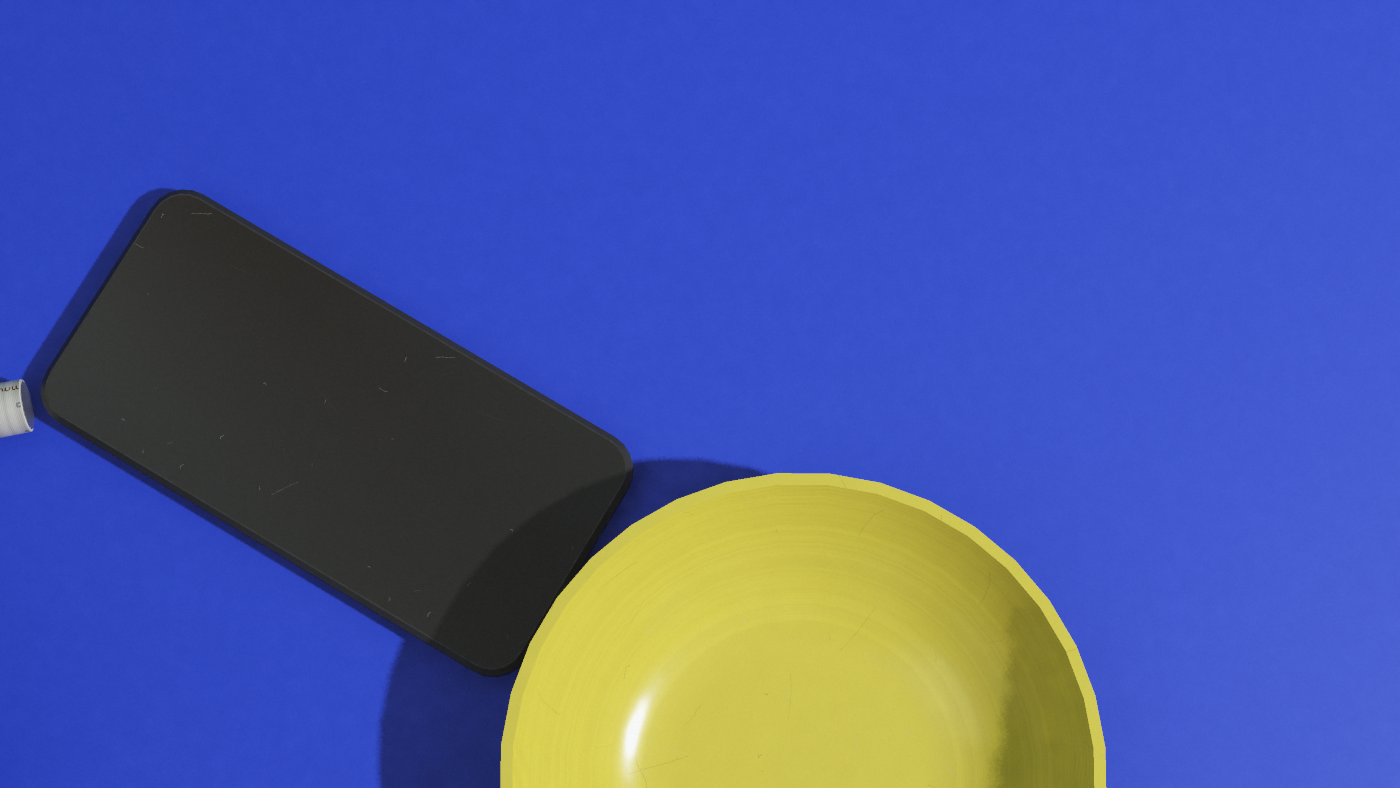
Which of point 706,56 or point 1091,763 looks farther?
point 706,56

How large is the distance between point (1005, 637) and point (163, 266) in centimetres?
24.4

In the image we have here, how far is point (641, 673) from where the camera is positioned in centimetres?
75.6

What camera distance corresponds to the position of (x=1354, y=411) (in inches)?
30.55

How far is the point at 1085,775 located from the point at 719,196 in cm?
18.5

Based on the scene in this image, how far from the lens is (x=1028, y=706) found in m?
0.744

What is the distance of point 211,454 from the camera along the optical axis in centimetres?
76.6

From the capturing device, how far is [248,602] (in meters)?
0.768

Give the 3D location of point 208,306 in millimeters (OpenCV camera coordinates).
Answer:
(-131, -23, 773)

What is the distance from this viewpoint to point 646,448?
2.541ft

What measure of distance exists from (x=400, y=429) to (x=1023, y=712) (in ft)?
0.588

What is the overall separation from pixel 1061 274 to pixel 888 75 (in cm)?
7.2

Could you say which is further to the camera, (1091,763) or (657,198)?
(657,198)

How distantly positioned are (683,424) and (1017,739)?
0.399 ft

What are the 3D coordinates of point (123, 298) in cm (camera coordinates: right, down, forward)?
(-15.4, -2.5, 77.3)

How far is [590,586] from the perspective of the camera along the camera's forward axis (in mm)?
736

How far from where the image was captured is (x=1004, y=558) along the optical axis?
73.4cm

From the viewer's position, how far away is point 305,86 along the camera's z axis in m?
0.792

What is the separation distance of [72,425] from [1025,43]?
27.7 centimetres

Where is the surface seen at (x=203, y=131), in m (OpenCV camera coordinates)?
(-0.135, -0.071, 0.790)
